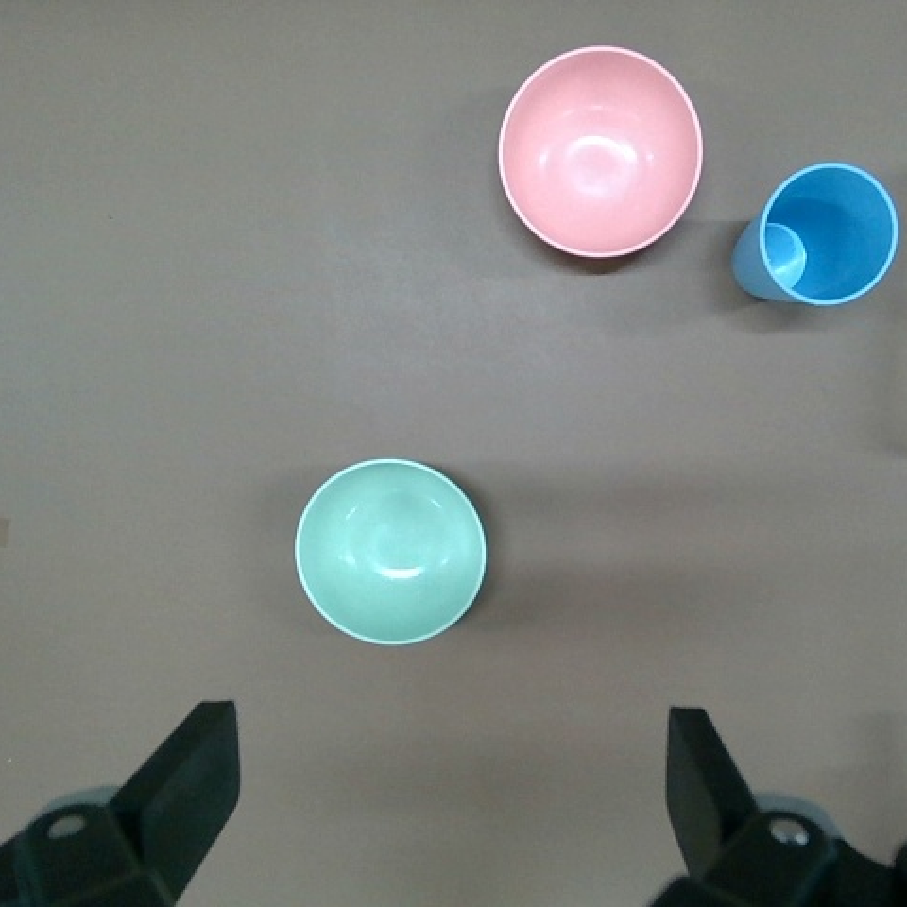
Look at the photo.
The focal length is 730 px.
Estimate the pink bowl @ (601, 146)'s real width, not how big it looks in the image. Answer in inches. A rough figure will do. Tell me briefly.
roughly 5 in

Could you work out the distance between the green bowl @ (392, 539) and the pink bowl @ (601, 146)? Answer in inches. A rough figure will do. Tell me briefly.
About 13 in.

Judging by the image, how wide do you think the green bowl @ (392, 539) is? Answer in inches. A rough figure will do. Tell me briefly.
That'd be about 5 in.

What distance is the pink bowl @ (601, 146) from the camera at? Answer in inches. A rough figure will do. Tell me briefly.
It's roughly 20 in from the lens.

